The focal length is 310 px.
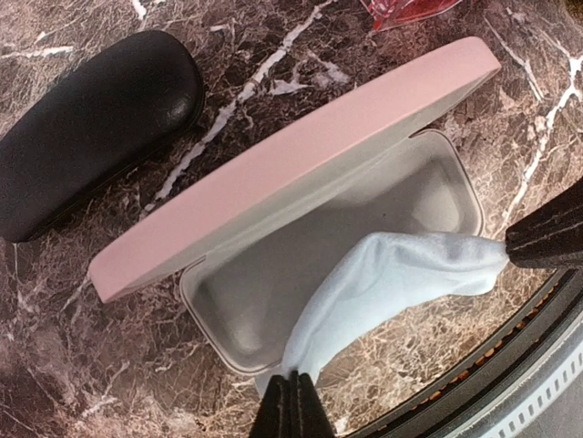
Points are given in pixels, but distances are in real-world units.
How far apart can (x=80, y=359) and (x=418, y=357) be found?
22.6 centimetres

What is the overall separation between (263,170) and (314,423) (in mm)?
65

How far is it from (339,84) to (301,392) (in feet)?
0.49

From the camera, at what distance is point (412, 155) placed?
16.0 cm

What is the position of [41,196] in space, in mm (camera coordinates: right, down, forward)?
(-128, -12, 131)

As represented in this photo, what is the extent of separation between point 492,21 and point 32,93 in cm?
32.5

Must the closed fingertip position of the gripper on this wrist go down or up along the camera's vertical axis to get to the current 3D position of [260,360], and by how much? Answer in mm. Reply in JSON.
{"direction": "down", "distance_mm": 23}

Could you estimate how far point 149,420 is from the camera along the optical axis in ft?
0.57

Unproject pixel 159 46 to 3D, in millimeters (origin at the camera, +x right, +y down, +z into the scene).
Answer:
(-59, -83, 127)

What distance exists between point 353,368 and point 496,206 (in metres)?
0.13

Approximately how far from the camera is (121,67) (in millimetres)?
124

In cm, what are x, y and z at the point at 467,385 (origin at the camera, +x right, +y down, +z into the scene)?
(13.0, 11.6, 17.2)

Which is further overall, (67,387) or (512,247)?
(67,387)

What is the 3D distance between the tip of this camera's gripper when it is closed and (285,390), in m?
0.01

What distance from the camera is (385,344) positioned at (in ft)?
0.56

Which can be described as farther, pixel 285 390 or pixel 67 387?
pixel 67 387

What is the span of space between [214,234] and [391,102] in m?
0.06

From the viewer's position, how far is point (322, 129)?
8.0 centimetres

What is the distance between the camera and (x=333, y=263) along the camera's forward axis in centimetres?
16.5

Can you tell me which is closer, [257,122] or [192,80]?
[192,80]

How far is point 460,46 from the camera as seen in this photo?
0.08m

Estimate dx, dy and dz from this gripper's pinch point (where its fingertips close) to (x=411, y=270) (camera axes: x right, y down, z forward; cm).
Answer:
(4.8, -3.4, 2.4)

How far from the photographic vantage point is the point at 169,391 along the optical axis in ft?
0.56

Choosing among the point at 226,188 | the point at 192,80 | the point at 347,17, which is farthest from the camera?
the point at 347,17

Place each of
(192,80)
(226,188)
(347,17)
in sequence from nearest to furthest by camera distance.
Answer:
(226,188) < (192,80) < (347,17)

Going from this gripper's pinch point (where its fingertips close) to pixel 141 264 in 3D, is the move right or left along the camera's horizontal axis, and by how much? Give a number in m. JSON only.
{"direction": "left", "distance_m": 0.044}

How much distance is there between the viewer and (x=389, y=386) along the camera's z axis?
0.564 feet
